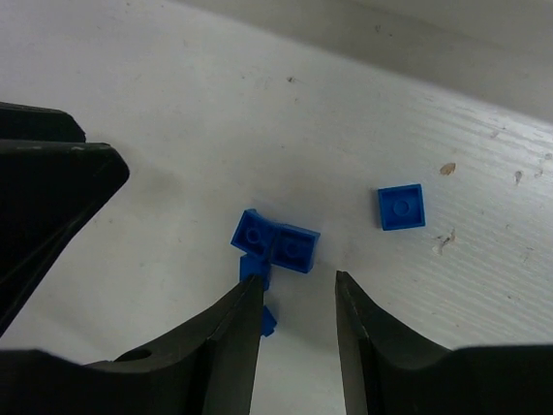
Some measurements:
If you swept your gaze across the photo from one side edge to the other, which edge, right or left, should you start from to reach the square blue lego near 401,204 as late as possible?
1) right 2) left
2
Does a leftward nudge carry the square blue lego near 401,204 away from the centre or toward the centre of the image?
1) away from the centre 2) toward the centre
2
